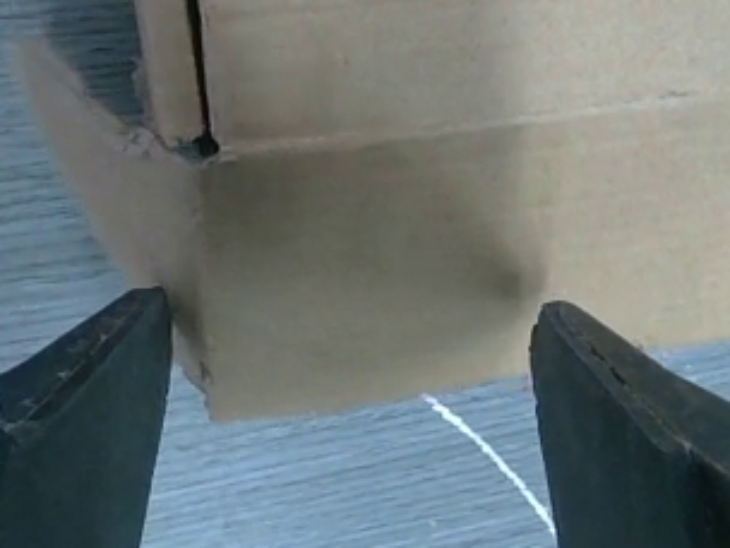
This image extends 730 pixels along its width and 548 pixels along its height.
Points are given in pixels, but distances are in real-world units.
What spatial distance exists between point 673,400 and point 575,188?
5.5 centimetres

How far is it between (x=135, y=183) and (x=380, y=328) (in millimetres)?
46

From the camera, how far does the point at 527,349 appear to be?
162 mm

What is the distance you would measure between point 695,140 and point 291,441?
0.365ft

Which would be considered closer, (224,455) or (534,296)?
(534,296)

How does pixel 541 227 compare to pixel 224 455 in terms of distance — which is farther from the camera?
pixel 224 455

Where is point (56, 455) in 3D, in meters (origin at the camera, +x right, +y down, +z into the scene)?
(-0.031, 0.018, 0.095)

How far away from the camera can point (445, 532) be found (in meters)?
0.237

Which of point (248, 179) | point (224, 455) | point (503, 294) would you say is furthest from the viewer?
point (224, 455)

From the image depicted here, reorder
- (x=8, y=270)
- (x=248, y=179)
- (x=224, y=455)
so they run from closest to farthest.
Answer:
(x=248, y=179), (x=8, y=270), (x=224, y=455)

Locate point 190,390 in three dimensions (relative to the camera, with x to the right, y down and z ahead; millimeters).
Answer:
(-37, 25, 204)

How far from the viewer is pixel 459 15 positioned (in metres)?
0.131

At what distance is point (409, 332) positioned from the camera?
0.154 m

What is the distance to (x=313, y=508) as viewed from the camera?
22.3 cm

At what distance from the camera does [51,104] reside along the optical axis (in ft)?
0.555

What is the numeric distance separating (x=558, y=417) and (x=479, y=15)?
0.057 m

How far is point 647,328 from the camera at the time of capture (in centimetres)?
16.7

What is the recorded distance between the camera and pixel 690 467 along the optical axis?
83 mm

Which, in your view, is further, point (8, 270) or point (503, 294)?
point (8, 270)

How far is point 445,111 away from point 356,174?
0.016 meters

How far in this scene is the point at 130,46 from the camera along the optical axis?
173 millimetres

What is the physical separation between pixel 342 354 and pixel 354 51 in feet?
0.162

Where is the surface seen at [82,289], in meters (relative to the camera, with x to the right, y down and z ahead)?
(-0.056, 0.003, 0.188)
